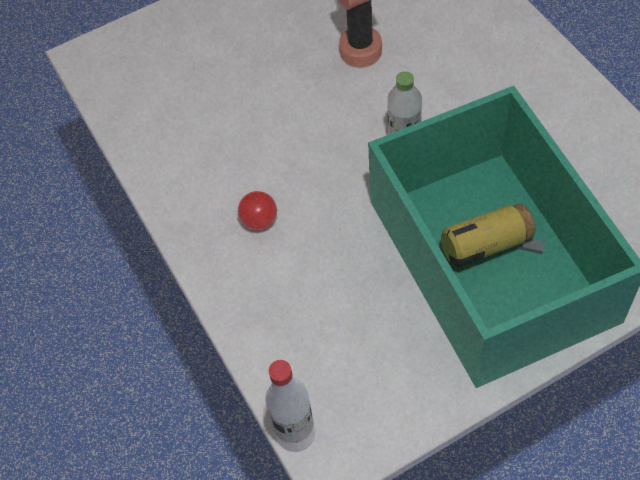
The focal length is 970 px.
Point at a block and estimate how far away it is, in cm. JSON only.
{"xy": [532, 246], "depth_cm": 159.0}
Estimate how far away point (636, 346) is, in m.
2.187
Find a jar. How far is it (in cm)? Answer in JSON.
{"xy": [487, 234], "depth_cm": 153.3}
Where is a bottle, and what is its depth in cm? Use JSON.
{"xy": [289, 408], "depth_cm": 131.9}
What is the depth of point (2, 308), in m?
2.351
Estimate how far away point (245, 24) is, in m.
1.914
